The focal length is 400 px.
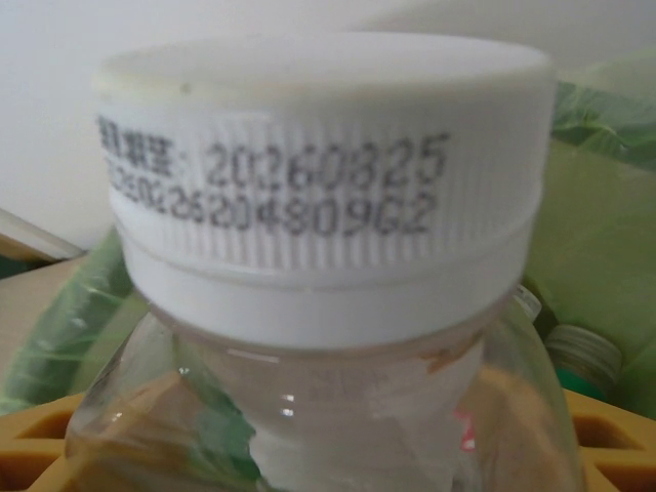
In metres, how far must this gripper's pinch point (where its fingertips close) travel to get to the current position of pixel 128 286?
0.136

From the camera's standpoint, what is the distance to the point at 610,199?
6.06 inches

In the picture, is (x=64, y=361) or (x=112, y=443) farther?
(x=64, y=361)

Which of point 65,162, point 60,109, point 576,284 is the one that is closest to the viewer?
point 576,284

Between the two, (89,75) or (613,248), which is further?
(89,75)

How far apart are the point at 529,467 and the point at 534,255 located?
18.3 centimetres

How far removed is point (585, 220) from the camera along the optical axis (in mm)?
171

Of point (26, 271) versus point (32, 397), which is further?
point (26, 271)

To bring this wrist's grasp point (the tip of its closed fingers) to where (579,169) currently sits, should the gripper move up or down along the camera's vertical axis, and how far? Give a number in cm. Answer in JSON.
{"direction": "up", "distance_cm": 6.2}

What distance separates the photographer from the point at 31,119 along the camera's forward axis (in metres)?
0.447

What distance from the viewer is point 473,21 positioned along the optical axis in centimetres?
36.9

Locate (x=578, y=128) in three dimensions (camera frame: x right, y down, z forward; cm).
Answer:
(8.9, -4.0, 14.1)

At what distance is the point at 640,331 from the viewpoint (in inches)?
7.85

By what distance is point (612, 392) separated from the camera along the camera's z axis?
0.761ft

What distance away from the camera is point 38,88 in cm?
41.2

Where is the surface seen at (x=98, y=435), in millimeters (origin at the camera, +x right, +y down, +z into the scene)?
(-36, 30, 63)

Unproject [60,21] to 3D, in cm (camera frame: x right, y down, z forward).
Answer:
(-23.2, -19.5, 35.2)

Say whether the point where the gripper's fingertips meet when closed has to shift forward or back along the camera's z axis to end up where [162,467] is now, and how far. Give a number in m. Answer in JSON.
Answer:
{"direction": "back", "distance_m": 0.037}

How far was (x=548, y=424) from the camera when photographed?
66 mm

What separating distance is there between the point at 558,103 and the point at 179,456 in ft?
0.506

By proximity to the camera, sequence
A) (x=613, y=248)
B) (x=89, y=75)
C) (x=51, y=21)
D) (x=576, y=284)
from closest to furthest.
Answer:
(x=613, y=248) < (x=576, y=284) < (x=51, y=21) < (x=89, y=75)

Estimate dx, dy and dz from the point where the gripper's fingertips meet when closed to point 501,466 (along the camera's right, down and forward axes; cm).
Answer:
(2.4, -0.3, -3.8)

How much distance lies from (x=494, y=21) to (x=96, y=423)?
431 millimetres

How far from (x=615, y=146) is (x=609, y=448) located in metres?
0.111

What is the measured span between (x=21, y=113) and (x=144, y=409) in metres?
0.505

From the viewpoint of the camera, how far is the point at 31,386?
168 mm

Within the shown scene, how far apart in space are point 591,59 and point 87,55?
1.633 feet
